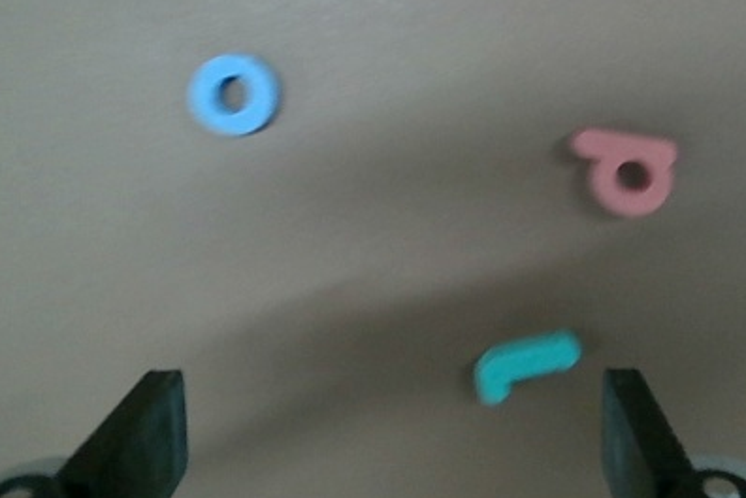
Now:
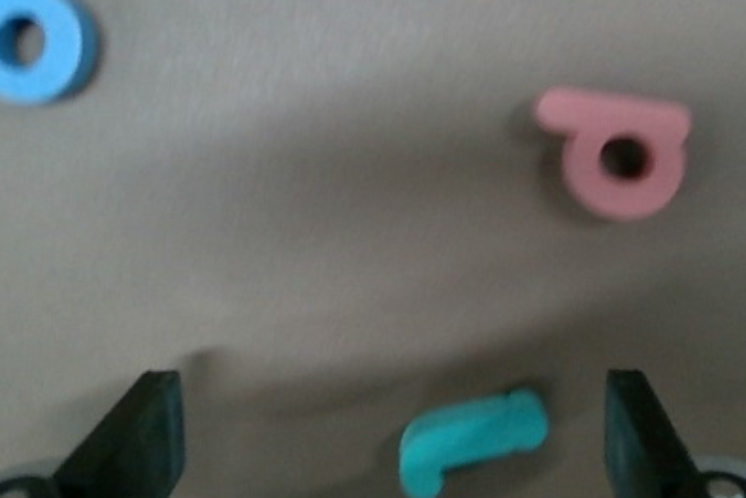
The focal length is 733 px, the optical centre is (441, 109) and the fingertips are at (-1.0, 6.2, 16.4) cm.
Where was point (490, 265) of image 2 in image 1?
[539, 246]
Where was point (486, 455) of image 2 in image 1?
[538, 371]
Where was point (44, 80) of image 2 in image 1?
[245, 118]
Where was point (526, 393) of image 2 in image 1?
[565, 331]
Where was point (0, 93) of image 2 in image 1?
[215, 128]
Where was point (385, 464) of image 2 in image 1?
[467, 379]
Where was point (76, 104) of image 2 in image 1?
[266, 134]
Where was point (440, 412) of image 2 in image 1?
[506, 345]
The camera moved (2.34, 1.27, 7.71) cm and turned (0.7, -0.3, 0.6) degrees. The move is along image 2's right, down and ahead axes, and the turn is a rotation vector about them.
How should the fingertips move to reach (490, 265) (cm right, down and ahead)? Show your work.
Match in image 1: (539, 246)
Lens distortion: small
Corrected for the turn = (539, 246) rotated by (-0.7, 0.3, -0.6) degrees = (545, 254)
Disparity in x = 545 − 490 = 55 px
Pixels from centre = 545 − 441 = 104 px
Depth = (focal length × move right − pixels from centre × move ahead) / disparity = (733 × 2.34 − 104 × 7.71) / 55 = (1715.22 − 801.84) / 55 = 913.38 / 55 = 16.6 cm
Right of the camera = (x − centre x) × depth / focal length = (490 − 441) × 16.6 / 733 = 1.1 cm
Down from the camera = (y − centre y) × depth / focal length = (265 − 109) × 16.6 / 733 = 3.5 cm
Offset = (right, down, depth) − fingertips = (1.1, 3.5, 16.6) − (-1.0, 6.2, 16.4) = (2.1, -2.7, 0.2) cm
Would the fingertips close on that exact spot? no
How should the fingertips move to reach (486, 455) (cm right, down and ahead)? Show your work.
Match in image 1: (538, 371)
Lens distortion: small
Corrected for the turn = (538, 371) rotated by (-0.7, 0.3, -0.6) degrees = (545, 380)
Disparity in y = 380 − 455 = -75 px
Pixels from centre = 380 − 109 = 271 px
Depth = (focal length × move down − pixels from centre × move ahead) / disparity = (733 × 1.27 − 271 × 7.71) / (-75) = (930.91 − 2089.41) / (-75) = -1158.5 / (-75) = 15.4 cm
Right of the camera = (x − centre x) × depth / focal length = (486 − 441) × 15.4 / 733 = 0.9 cm
Down from the camera = (y − centre y) × depth / focal length = (455 − 109) × 15.4 / 733 = 7.3 cm
Offset = (right, down, depth) − fingertips = (0.9, 7.3, 15.4) − (-1.0, 6.2, 16.4) = (1.9, 1.1, -1.0) cm
Would the fingertips close on that exact spot? maybe
